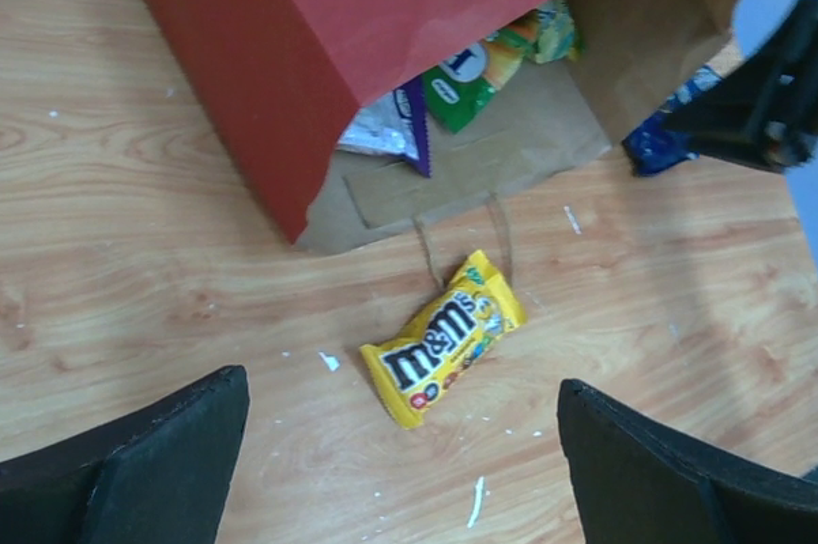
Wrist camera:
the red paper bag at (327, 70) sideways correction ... Left: 31 mm
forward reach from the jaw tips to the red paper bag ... 118 mm
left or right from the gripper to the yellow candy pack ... Right
